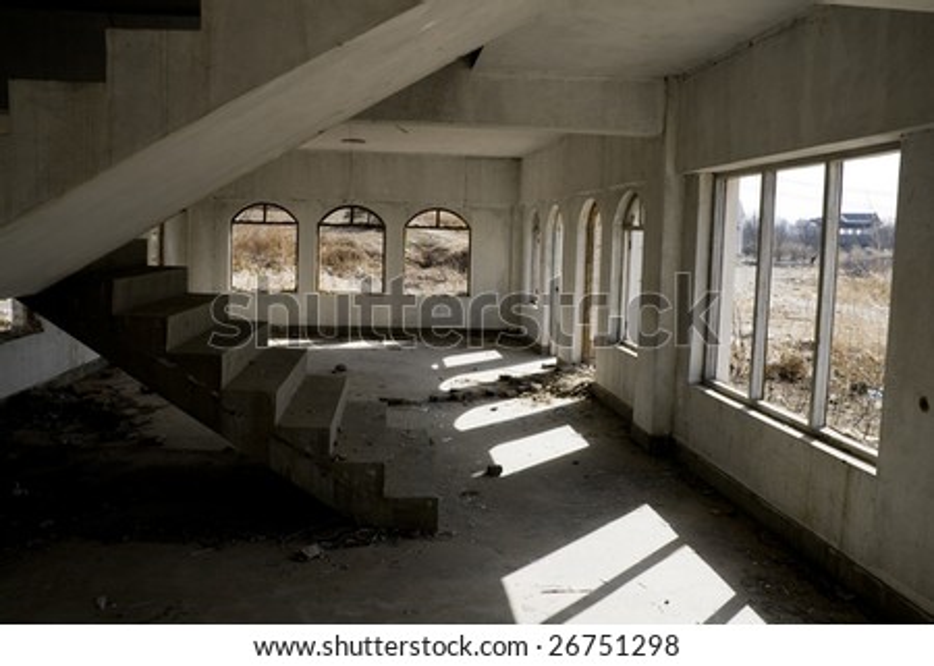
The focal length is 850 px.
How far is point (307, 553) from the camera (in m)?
5.37
